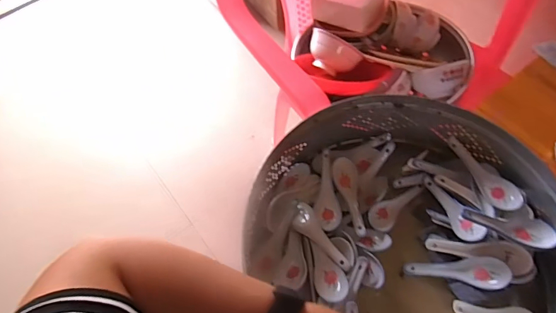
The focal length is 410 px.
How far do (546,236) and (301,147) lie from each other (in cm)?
32.9

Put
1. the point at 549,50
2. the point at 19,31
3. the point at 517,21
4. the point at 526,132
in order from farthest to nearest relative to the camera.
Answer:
the point at 19,31
the point at 517,21
the point at 549,50
the point at 526,132

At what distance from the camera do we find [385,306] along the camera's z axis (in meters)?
0.538

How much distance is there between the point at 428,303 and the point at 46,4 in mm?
1845

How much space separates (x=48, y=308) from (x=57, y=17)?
1.772m

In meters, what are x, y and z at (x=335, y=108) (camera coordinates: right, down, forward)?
(0.079, -0.067, 0.561)

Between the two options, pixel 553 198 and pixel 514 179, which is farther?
pixel 514 179

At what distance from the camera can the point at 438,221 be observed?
0.556 metres

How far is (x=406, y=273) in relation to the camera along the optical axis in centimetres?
54.7

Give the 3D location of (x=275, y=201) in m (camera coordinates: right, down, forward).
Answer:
(-0.004, 0.062, 0.561)

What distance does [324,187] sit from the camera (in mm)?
596

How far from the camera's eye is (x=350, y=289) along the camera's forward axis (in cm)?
50.8

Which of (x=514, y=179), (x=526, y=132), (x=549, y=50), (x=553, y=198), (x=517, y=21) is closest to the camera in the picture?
(x=553, y=198)

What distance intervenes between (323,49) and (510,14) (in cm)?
37.8

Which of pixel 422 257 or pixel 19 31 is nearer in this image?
pixel 422 257

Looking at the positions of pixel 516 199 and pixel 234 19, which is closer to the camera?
pixel 516 199

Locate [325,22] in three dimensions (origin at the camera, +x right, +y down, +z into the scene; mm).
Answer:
(98, -275, 835)

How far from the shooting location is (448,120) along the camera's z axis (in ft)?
1.860

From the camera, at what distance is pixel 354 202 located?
57.4 cm

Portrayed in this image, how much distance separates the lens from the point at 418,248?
22.45 inches

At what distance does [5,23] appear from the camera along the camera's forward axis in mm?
1648

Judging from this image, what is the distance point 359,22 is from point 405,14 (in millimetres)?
144

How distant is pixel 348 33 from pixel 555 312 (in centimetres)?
58.6
